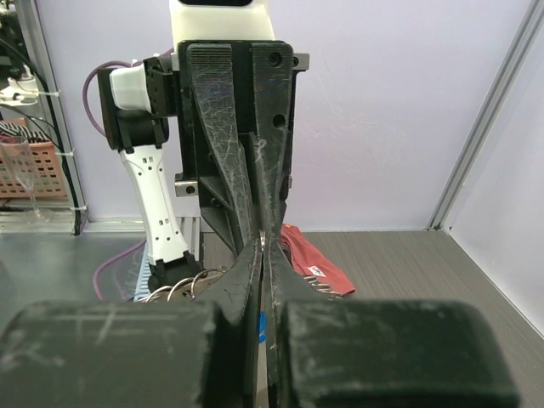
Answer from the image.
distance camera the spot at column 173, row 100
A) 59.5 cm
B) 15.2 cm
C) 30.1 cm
C
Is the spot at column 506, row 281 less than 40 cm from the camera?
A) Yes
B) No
B
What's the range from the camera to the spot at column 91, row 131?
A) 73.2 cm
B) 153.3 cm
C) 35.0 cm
A
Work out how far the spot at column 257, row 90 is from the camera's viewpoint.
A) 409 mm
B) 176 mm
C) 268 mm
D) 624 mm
B
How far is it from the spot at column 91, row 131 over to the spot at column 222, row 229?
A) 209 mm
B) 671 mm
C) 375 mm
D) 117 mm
B
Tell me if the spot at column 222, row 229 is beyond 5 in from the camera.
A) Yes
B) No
A
